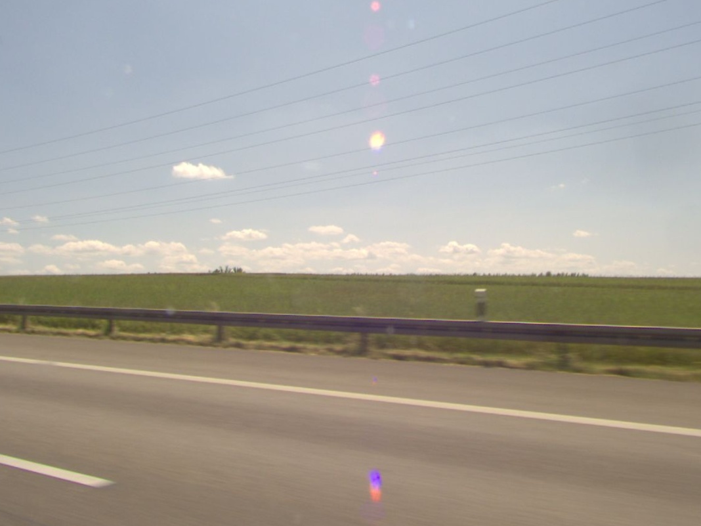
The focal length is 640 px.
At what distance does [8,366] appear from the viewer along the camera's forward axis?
11.2 m

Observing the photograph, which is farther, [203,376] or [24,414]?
[203,376]

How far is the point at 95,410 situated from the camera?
7405 millimetres

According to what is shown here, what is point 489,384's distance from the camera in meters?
9.15

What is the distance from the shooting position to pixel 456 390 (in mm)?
8668

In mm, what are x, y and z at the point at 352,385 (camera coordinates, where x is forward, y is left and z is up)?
(9082, -40, -1658)

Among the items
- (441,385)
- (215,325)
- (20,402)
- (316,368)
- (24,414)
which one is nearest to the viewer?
(24,414)

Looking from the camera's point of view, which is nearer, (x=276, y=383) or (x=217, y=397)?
(x=217, y=397)

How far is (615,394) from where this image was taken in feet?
27.1

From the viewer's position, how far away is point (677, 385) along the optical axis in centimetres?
897

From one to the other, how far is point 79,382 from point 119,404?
2.14 meters

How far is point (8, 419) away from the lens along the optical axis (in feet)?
22.8

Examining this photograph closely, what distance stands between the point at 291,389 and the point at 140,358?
4684 mm

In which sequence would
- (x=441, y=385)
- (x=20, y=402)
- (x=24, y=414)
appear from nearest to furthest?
(x=24, y=414), (x=20, y=402), (x=441, y=385)

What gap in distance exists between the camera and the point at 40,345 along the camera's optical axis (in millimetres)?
14657

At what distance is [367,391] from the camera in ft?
28.4

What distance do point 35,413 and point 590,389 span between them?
6.96m

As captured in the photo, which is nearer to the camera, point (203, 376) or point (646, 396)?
point (646, 396)

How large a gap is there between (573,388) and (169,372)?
6204 millimetres

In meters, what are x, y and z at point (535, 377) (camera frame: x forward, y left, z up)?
(9.75, -2.83, -1.69)

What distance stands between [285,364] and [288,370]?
32.4 inches

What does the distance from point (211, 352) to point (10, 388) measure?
15.2 ft

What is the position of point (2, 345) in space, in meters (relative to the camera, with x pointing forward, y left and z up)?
(14.71, 7.81, -1.79)
